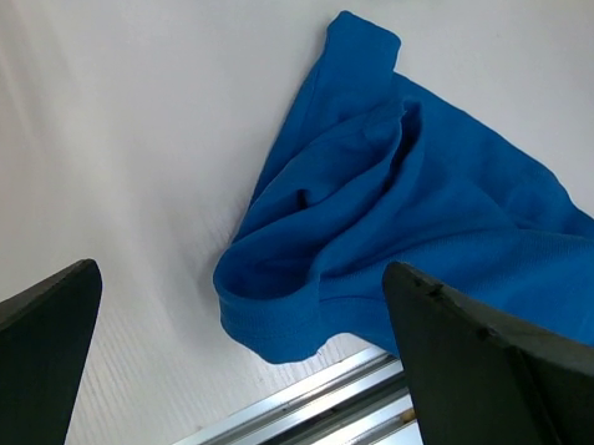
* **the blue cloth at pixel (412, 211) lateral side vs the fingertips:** right
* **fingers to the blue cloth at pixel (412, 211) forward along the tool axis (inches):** 5.1
